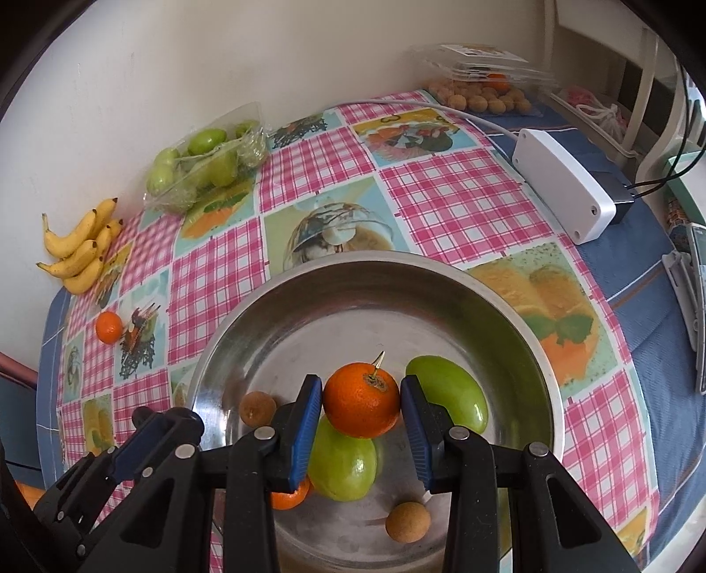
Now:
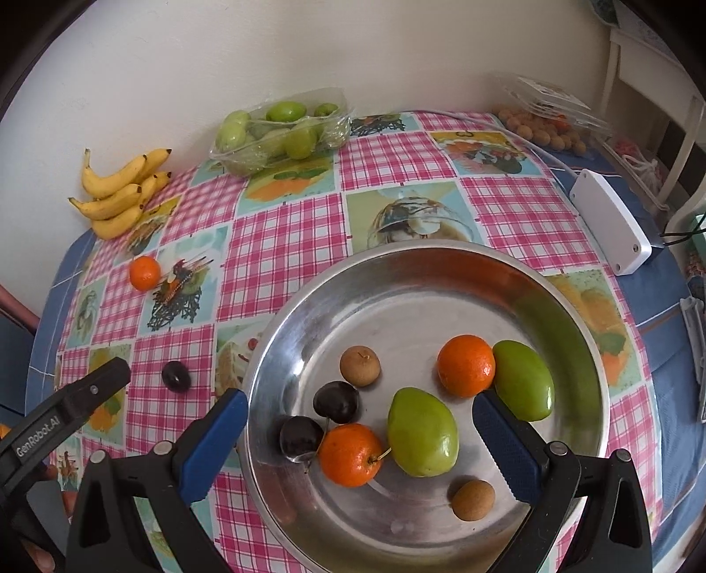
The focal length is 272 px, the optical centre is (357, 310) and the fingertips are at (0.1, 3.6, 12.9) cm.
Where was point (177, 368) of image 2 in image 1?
[144, 413]
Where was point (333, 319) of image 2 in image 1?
[253, 353]
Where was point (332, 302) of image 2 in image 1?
[248, 337]
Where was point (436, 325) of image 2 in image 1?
[353, 342]
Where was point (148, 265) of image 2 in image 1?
[109, 320]
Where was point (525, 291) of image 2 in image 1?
[445, 290]
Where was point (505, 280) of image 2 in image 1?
[419, 284]
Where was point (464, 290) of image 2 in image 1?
[380, 300]
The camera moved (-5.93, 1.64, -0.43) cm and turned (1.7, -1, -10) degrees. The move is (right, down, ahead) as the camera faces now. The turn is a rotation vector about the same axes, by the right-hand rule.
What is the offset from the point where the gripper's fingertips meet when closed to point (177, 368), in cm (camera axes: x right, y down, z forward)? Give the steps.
Same point in image 1: (144, 413)
Lens distortion: too large to triangulate
Depth by eye ≈ 18.2 cm
Right of the camera ≈ -14.6 cm
Down from the camera ≈ 4.7 cm
Offset = (right, down, depth) − fingertips = (-14.6, 4.7, 18.2) − (0.1, 3.6, 12.9) = (-14.7, 1.1, 5.3) cm
Between the fingers? no
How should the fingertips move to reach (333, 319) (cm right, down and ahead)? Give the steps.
Same point in image 1: (253, 353)
Lens distortion: too large to triangulate
Depth by eye ≈ 18.9 cm
Right of the camera = (x − centre x) × depth ÷ focal length = (333 − 357) × 18.9 ÷ 272 = -1.7 cm
Down from the camera = (y − centre y) × depth ÷ focal length = (319 − 310) × 18.9 ÷ 272 = 0.6 cm
Offset = (right, down, depth) − fingertips = (-1.7, 0.6, 18.9) − (0.1, 3.6, 12.9) = (-1.8, -3.0, 6.0) cm
Between the fingers? no
